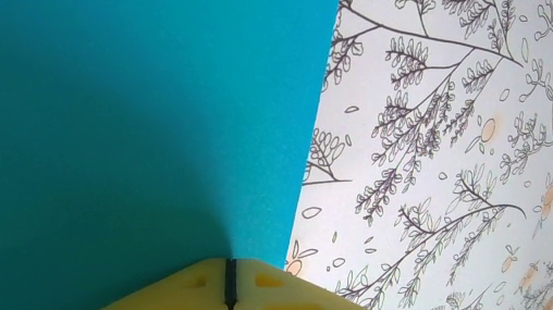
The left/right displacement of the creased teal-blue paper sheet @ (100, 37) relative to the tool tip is 2.0 cm left.
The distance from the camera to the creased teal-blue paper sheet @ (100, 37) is 6.5 cm.
